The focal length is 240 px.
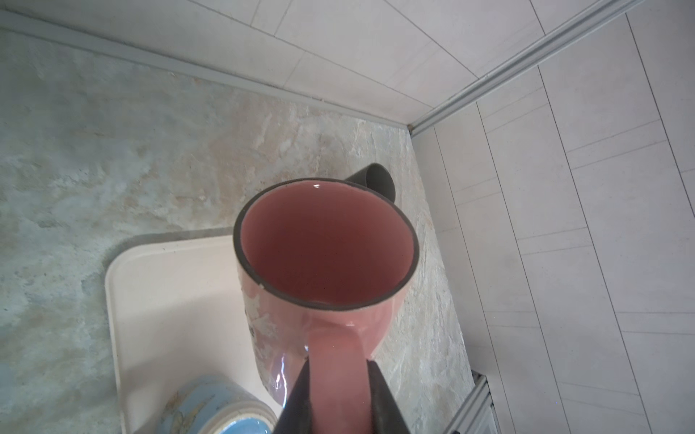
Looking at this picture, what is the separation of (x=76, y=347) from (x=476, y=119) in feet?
2.819

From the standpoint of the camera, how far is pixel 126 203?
0.902ft

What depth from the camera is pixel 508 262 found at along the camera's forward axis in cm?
64.5

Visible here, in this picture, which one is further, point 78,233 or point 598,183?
point 598,183

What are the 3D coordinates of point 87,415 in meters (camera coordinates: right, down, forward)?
(-0.231, 0.160, 0.224)

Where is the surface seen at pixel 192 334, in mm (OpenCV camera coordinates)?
(-169, 114, 286)

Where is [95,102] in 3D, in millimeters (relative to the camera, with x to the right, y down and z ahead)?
(-274, -138, 276)

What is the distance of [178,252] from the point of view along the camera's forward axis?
0.962ft

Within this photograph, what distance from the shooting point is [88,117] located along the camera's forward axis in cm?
26.9

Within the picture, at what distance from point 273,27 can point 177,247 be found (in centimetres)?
32.4

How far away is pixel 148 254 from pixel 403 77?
1.879ft

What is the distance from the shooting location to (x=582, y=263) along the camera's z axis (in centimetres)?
54.5

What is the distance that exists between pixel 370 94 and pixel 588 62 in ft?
1.481

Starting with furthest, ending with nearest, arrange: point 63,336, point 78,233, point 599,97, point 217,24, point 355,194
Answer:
point 599,97 > point 217,24 > point 78,233 > point 63,336 > point 355,194

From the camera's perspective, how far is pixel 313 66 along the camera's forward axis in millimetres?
450

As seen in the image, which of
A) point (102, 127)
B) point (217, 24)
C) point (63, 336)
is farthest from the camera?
point (217, 24)

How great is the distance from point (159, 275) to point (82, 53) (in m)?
0.255

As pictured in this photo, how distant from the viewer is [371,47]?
44.3 cm

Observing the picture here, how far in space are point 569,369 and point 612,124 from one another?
51.8 cm

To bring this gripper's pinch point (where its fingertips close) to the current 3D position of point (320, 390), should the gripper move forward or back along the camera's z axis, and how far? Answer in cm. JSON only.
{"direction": "back", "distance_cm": 2.1}

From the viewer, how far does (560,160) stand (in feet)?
1.813

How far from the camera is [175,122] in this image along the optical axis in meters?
0.325

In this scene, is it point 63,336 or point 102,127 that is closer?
point 63,336

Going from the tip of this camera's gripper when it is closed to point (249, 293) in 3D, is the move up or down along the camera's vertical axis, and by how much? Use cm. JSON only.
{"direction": "up", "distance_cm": 2.6}

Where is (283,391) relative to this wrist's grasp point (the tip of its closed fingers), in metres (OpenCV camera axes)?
(-0.027, 0.029, 0.035)

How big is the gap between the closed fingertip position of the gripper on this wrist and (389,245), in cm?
6.9

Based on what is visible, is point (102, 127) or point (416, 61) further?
point (416, 61)
